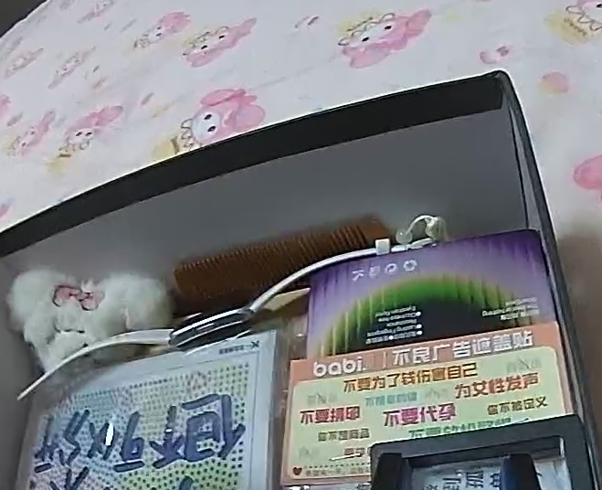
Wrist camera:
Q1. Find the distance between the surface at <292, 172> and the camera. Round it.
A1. Around 25 cm.

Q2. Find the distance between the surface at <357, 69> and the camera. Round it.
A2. Around 43 cm.

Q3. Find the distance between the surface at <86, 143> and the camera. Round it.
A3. Around 56 cm.

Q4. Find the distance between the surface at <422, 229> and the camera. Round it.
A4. Around 26 cm.

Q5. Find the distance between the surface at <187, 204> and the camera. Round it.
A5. Around 27 cm.

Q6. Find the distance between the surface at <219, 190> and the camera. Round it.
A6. Around 26 cm.

